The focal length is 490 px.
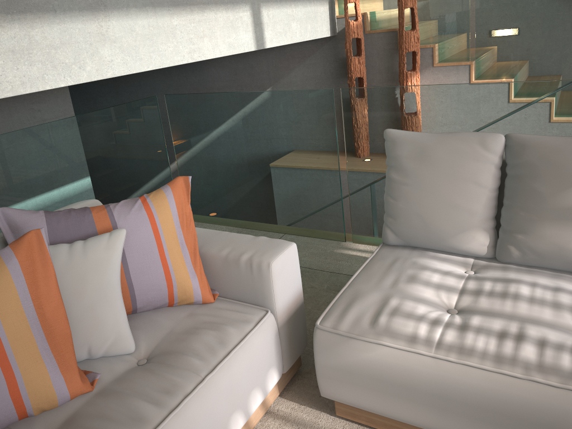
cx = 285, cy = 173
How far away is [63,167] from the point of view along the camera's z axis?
9.61ft

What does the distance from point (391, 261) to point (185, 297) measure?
83cm

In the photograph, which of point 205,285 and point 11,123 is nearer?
point 205,285

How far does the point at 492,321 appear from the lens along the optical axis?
1557 millimetres

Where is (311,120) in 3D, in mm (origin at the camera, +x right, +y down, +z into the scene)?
(158, -317, 2999)

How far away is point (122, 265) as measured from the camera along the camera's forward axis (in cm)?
173

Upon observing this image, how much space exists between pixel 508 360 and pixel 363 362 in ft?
1.40

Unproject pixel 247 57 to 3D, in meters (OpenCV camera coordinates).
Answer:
(-0.43, -1.28, 5.50)

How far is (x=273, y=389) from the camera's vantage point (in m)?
1.85

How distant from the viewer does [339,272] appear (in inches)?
110

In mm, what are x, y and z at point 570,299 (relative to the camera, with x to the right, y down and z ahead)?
(939, 417, 1632)

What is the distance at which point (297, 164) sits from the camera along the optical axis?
10.3ft

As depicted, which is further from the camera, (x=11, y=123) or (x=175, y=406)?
(x=11, y=123)

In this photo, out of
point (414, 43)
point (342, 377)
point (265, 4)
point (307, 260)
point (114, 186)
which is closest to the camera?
point (342, 377)

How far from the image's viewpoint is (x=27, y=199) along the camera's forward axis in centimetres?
274

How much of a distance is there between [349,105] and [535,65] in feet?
7.45

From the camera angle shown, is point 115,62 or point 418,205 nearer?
point 418,205

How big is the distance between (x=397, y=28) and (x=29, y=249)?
3929 millimetres

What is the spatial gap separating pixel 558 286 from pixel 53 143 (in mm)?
2629

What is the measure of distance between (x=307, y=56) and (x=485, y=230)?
354 cm

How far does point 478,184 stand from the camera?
1918 mm

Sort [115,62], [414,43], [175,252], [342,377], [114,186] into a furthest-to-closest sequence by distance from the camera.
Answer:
[414,43] > [114,186] > [115,62] > [175,252] > [342,377]

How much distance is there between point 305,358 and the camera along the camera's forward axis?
2.11 meters
